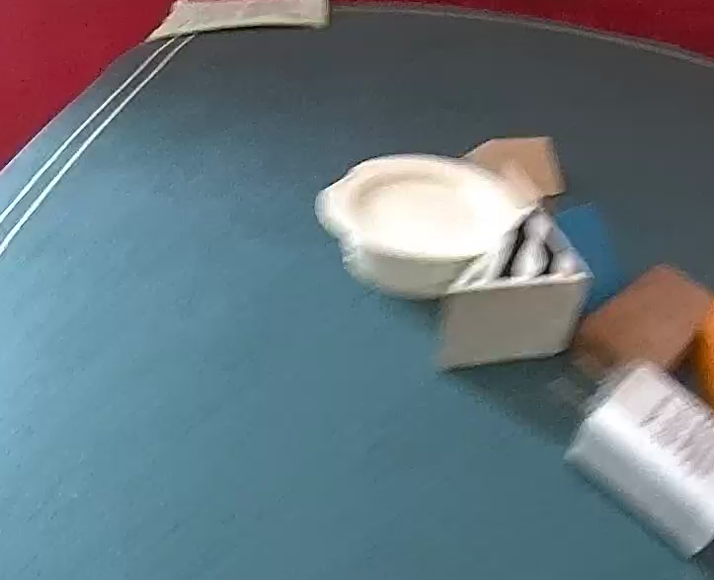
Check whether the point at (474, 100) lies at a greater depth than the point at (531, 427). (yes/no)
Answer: yes
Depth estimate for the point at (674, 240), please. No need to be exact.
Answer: The point at (674, 240) sits 242 millimeters from the camera.
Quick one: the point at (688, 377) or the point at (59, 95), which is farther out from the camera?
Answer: Looking at the point at (59, 95) and the point at (688, 377), the one further back is the point at (59, 95).
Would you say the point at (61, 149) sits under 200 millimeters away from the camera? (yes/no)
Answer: no
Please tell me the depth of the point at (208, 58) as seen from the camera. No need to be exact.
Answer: The depth of the point at (208, 58) is 420 millimeters.
